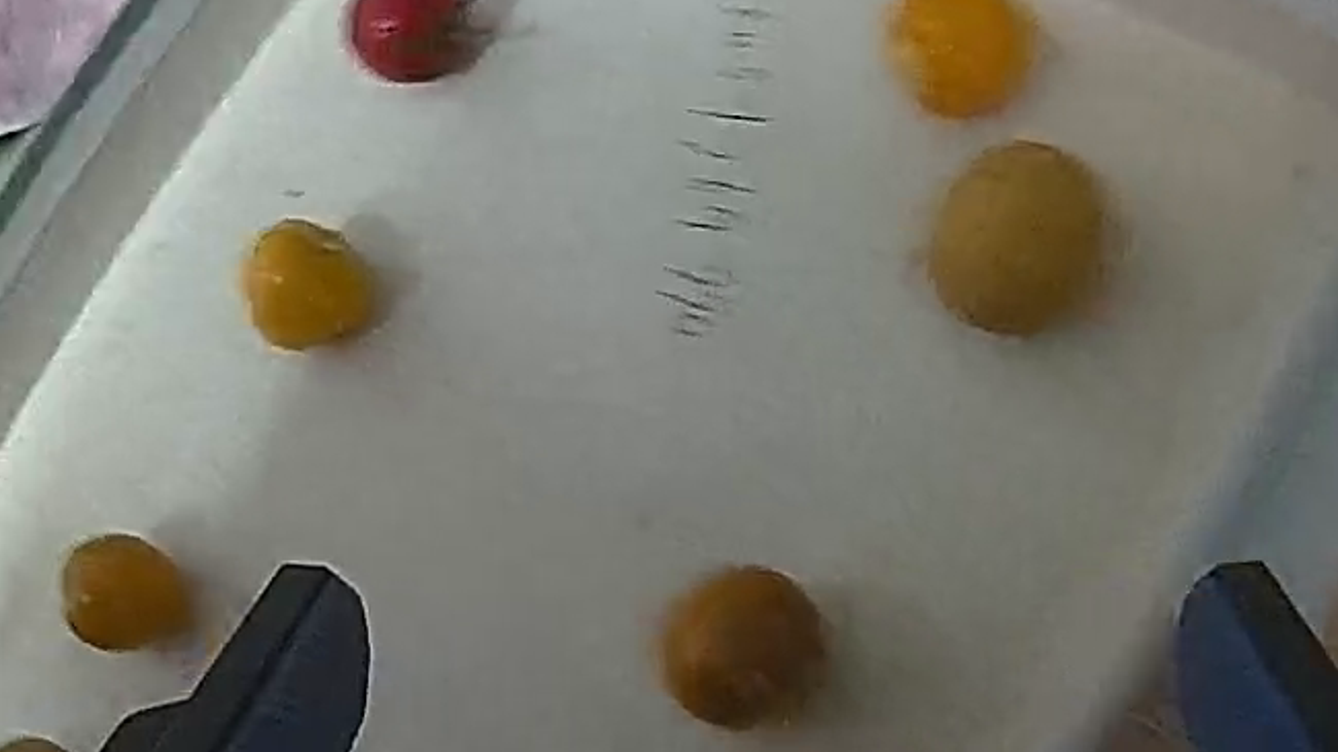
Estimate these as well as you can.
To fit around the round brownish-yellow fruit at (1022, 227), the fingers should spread 2.4 centimetres.
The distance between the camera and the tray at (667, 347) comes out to 19.8 centimetres.
